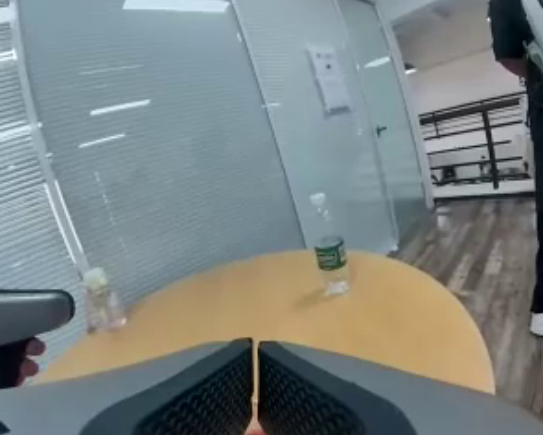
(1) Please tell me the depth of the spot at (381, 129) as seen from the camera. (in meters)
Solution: 2.19 meters
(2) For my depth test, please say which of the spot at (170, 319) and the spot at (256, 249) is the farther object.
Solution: The spot at (256, 249)
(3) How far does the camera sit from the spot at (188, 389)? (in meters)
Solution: 0.07 meters
